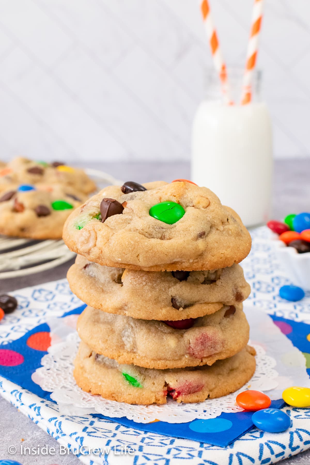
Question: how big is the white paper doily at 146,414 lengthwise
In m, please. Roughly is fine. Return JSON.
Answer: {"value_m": 0.10}

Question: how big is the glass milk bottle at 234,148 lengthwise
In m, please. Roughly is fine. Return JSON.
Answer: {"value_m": 0.11}

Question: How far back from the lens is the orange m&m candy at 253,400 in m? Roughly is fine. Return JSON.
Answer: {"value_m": 0.31}

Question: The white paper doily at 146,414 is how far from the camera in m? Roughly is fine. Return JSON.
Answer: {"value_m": 0.31}

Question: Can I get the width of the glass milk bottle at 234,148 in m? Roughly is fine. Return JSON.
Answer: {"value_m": 0.05}

